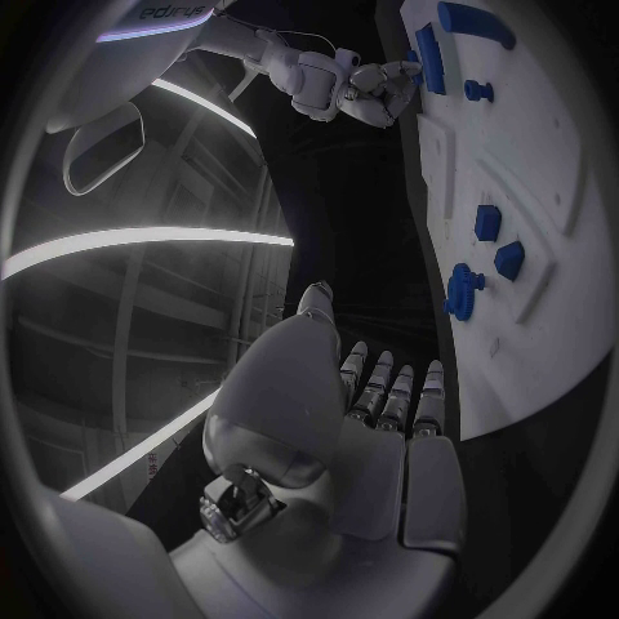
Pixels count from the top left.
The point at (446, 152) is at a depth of 14.7 cm.
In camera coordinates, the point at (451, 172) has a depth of 15.8 cm.
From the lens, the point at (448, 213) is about 19.1 cm away.
